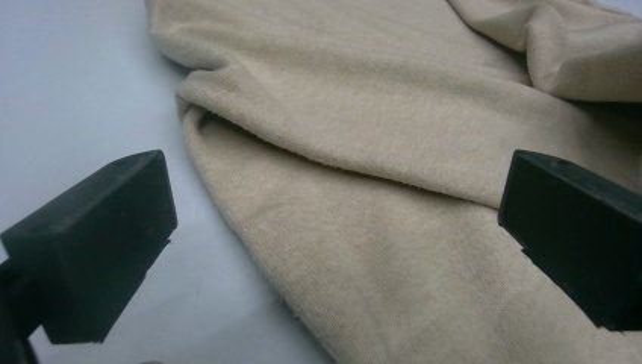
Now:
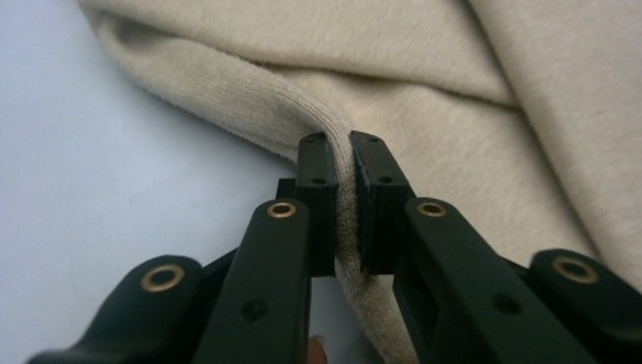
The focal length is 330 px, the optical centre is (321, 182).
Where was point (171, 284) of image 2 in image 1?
on the gripper
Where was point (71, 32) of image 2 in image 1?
[157, 113]
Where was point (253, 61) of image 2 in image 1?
[324, 164]
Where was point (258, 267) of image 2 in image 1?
on the gripper
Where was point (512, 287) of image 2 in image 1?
on the gripper
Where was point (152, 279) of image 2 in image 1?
on the gripper
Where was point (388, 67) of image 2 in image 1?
[451, 186]
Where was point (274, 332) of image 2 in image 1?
on the gripper
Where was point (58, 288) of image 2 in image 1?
out of view
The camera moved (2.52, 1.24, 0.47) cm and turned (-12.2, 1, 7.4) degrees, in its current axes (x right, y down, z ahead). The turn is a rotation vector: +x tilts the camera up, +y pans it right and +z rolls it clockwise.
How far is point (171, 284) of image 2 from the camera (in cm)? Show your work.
Same point in image 1: it moves with the camera, so can't triangulate
Estimated depth: about 5.9 cm
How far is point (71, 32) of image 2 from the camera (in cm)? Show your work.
Same point in image 1: (157, 113)
Lens distortion: small
Corrected for the turn = (157, 113) rotated by (12.2, -1, -7.4) degrees = (126, 59)
Parallax in x = 126 - 71 = 55 px
Pixels from centre = 126 - 321 = -195 px
Depth = (focal length * move right - pixels from centre * move ahead) / parallax = (330 * 2.52 - (-195) * 0.47) / 55 = (831.6 - (-91.65)) / 55 = 923.25 / 55 = 16.8 cm
